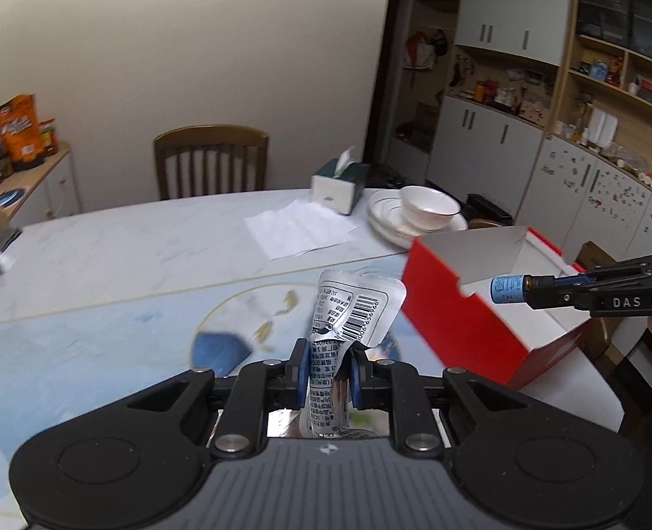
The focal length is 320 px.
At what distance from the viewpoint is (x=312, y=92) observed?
48.88 inches

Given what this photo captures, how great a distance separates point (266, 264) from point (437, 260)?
0.26m

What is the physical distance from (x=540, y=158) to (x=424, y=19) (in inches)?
75.16

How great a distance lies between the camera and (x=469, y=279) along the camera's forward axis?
1.701 ft

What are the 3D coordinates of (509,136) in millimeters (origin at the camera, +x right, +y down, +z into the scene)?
(1289, -910, 1903)

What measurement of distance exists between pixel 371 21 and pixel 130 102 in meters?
1.05

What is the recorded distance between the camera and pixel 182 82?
1.00 metres

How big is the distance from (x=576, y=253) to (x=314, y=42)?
186.1 cm

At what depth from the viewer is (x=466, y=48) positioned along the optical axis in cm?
208.8

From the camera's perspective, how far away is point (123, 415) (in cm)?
6.0

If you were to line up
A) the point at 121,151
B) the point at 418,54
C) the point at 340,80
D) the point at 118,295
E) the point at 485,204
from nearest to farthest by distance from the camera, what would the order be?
the point at 118,295
the point at 121,151
the point at 340,80
the point at 485,204
the point at 418,54

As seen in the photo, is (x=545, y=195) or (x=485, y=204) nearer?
(x=545, y=195)

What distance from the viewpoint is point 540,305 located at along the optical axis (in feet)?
0.73

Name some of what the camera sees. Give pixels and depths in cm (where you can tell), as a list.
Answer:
- bowl (421, 208)
- tissue box (337, 188): 64.4 cm
- barcode (357, 309): 15.0 cm
- chair (208, 161): 122.6 cm

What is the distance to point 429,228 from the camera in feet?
1.87

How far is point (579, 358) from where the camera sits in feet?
1.31

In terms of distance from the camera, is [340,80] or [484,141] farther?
[484,141]

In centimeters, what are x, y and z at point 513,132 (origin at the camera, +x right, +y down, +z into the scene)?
(130.1, -92.6, 186.8)
